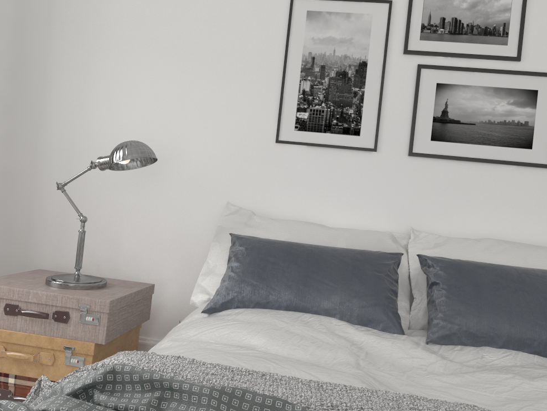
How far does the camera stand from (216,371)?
130 centimetres

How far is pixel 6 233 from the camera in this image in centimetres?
290

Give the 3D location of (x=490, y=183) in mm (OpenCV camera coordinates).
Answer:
(1126, -116, 2560)

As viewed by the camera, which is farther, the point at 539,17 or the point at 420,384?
the point at 539,17

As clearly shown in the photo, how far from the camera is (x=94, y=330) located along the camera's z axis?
2072 millimetres

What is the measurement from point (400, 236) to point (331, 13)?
1251 millimetres

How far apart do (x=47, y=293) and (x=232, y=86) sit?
1421 mm

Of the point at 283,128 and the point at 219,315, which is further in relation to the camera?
the point at 283,128

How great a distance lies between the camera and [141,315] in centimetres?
244

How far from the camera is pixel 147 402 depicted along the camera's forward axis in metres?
1.01

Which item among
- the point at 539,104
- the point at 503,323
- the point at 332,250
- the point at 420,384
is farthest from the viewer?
the point at 539,104

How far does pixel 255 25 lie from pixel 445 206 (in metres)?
1.42

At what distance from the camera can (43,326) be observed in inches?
82.8

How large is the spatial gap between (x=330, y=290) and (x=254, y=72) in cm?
134

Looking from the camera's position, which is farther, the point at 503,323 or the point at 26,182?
the point at 26,182

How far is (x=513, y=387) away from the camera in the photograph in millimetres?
1500

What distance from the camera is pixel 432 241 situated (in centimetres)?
243

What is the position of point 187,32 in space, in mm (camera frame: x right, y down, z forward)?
(-485, -976, 2782)

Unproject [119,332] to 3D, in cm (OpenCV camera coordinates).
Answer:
(-69, 57, 220)

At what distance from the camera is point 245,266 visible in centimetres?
211

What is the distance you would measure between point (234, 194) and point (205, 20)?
99cm

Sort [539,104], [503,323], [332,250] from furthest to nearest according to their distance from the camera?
[539,104] > [332,250] > [503,323]

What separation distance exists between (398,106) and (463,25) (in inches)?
20.9
